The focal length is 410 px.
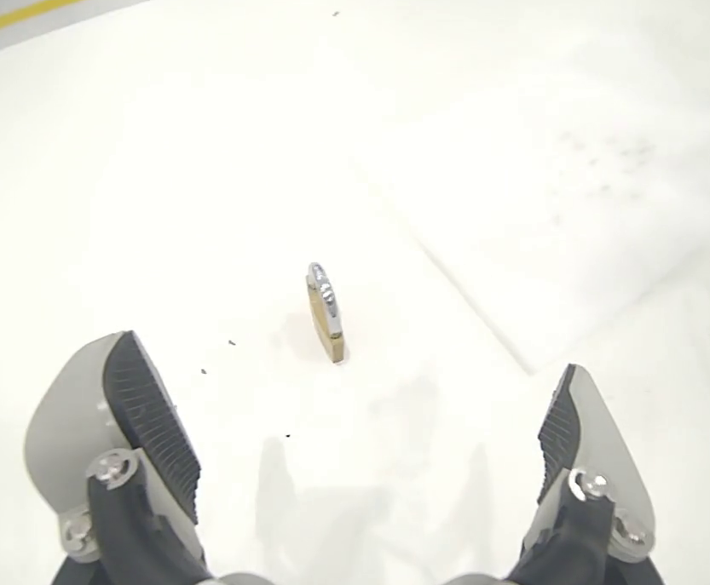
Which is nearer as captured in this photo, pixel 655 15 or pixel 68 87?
pixel 68 87

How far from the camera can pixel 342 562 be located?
198 mm

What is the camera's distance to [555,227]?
0.953 feet

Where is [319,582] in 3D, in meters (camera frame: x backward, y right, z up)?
(-0.194, -0.019, -0.151)

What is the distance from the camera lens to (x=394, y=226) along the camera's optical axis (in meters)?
0.288

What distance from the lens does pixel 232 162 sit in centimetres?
30.8

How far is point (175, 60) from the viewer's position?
35.3 centimetres

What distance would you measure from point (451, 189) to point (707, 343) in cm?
20.4

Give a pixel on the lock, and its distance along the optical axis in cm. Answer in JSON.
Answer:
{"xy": [325, 312], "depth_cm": 20.7}

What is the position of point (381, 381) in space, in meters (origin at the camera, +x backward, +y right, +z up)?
(-0.240, 0.016, -0.053)

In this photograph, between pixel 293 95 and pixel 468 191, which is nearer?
pixel 468 191

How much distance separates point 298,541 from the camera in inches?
7.93

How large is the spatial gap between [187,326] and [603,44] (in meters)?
0.434

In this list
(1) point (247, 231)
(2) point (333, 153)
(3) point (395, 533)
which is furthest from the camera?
(2) point (333, 153)

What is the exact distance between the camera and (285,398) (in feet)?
0.769

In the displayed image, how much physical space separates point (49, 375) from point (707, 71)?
23.23 inches

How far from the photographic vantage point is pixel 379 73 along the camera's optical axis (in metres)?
0.353

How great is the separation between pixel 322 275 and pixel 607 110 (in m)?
0.302
